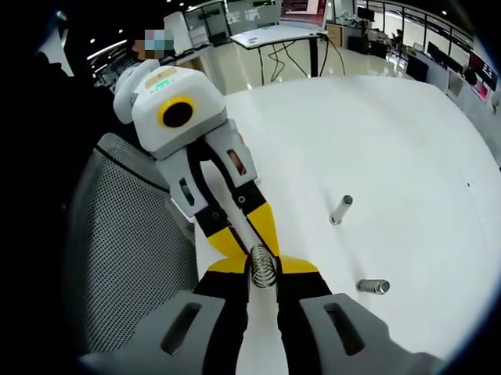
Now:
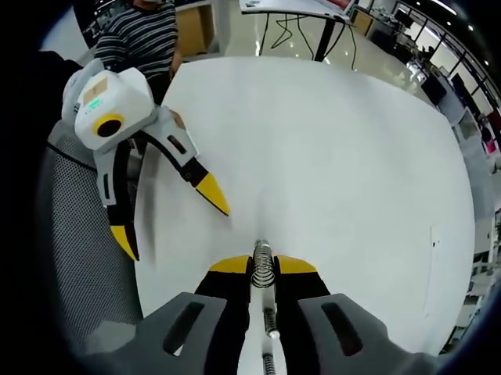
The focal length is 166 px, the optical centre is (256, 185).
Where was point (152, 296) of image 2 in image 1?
hidden
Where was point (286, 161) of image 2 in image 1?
[328, 147]
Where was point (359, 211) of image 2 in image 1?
[397, 169]
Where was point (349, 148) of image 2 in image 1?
[369, 128]
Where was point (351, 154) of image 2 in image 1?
[372, 132]
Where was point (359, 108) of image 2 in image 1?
[363, 99]
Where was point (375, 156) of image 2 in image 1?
[390, 129]
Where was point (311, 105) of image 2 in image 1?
[327, 107]
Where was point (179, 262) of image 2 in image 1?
hidden
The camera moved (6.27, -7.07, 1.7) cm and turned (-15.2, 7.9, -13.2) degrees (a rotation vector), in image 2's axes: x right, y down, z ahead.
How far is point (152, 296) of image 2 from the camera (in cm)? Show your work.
Match in image 1: hidden, so can't triangulate
Depth ≈ 16.6 cm
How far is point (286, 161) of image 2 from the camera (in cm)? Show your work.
Match in image 1: (328, 147)
Lens distortion: too large to triangulate
Depth ≈ 23.3 cm
